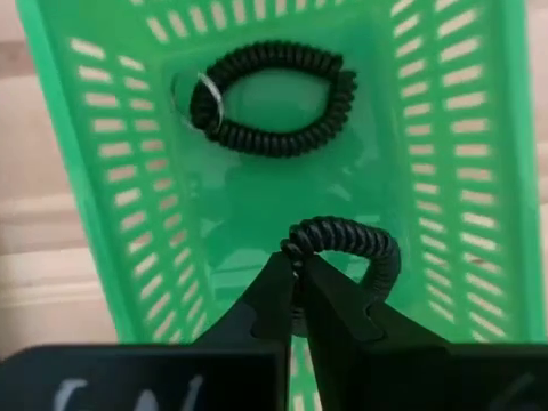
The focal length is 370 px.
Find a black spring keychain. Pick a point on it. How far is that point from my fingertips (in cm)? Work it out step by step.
Where the fingertips would meet: pixel (298, 273), depth ≈ 11.0 cm
Black spring keychain: pixel (267, 55), depth ≈ 13.5 cm
Ahead = object depth - fingertip depth = 13.5 - 11.0 = 2.5 cm
Right of the fingertips ≈ -0.9 cm
Down from the fingertips ≈ -7.5 cm
Total distance = √(ahead² + right² + down²) = √(2.5² + (-0.9)² + (-7.5)²) = 8.0 cm
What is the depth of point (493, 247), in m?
0.11
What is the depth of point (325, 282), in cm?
8.3
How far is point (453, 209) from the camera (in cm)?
12.4
